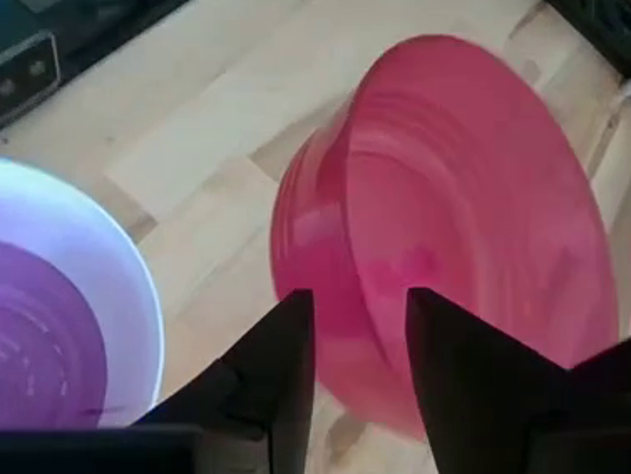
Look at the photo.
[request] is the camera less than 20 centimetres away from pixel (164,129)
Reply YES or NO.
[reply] NO
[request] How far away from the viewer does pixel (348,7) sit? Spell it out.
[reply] forty-two centimetres
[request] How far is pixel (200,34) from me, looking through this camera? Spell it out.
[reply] thirty-six centimetres
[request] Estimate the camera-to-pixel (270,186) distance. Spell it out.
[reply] thirty-four centimetres
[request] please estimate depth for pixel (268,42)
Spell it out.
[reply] thirty-eight centimetres
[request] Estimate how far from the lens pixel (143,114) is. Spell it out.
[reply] thirty-two centimetres
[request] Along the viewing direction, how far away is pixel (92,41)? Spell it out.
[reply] thirty-three centimetres
